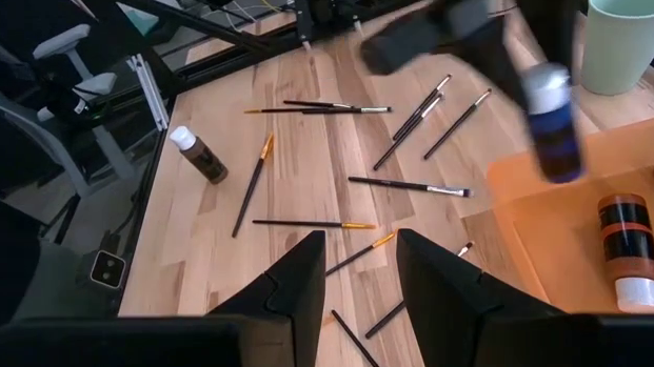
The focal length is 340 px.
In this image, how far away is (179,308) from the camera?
0.420 m

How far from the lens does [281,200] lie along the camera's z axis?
466 millimetres

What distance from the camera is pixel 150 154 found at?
670 mm

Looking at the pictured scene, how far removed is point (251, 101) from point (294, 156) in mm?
190

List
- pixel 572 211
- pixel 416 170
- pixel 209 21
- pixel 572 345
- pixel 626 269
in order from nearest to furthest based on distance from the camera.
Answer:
1. pixel 572 345
2. pixel 626 269
3. pixel 572 211
4. pixel 416 170
5. pixel 209 21

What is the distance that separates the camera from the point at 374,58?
183 millimetres

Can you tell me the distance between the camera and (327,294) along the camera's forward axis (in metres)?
0.367

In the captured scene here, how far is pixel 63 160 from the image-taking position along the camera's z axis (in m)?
1.241

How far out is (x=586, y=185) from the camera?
340 millimetres

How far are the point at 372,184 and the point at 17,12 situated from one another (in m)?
2.080

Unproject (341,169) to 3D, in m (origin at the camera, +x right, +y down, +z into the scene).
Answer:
(0.020, -0.019, 0.462)

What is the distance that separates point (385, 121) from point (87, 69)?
5.274 feet

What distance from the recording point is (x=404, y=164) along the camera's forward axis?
433 mm

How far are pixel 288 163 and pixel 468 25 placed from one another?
35.3cm

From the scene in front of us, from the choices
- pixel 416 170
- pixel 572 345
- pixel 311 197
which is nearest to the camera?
pixel 572 345

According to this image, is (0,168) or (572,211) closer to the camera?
(572,211)

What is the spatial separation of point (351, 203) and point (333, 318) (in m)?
0.138

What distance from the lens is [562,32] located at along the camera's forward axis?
0.664ft

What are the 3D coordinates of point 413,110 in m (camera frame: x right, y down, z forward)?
(0.123, -0.103, 0.482)

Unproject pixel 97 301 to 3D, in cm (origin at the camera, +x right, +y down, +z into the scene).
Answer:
(-29.9, 15.3, 44.9)

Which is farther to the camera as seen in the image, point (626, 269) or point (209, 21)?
point (209, 21)

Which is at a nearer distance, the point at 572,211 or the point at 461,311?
the point at 461,311

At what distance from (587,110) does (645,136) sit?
0.100 metres
